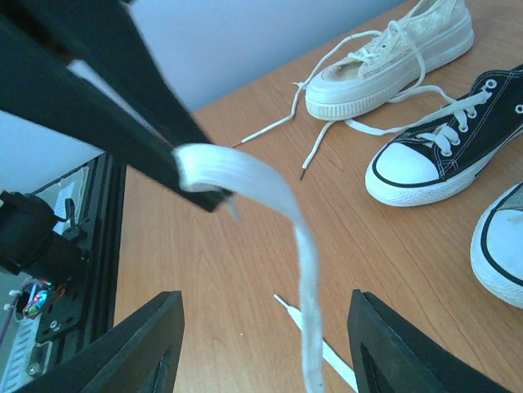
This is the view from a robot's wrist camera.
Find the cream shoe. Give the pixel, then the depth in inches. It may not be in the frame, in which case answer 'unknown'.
(392, 57), 15.9 inches
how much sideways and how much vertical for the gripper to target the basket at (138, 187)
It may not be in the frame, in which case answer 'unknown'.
unknown
